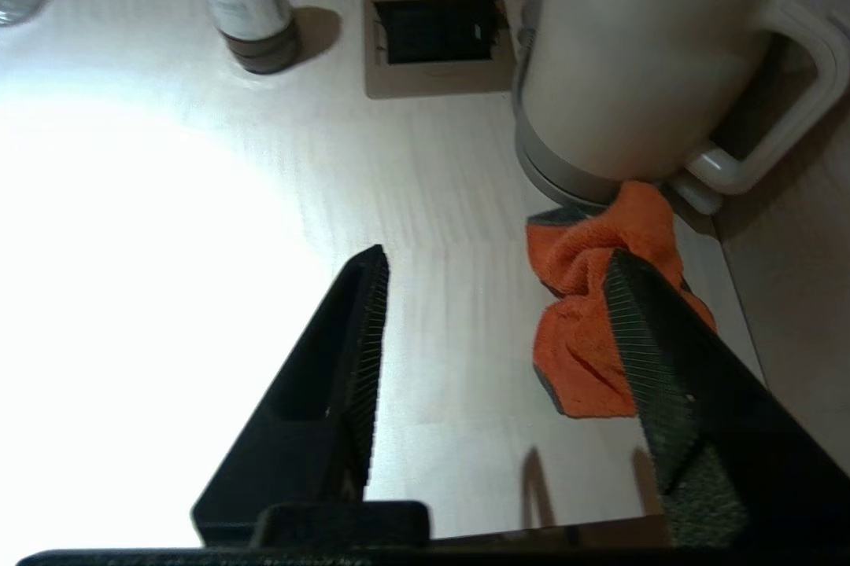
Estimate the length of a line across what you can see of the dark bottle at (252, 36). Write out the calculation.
Actual span ≈ 6.1 cm
Opposite edges: (223, 36), (299, 36)
Span in the image = 299 − 223 = 76 px
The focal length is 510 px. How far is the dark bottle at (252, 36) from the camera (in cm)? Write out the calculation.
Distance = focal length × actual span / span in the image = 510 × 6.1 / 76 = 40.9 cm
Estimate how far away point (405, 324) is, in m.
0.36
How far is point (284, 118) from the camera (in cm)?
43.5
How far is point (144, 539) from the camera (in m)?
0.31
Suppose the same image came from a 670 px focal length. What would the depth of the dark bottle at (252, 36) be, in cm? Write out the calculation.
Distance = focal length × actual span / span in the image = 670 × 6.1 / 76 = 53.8 cm
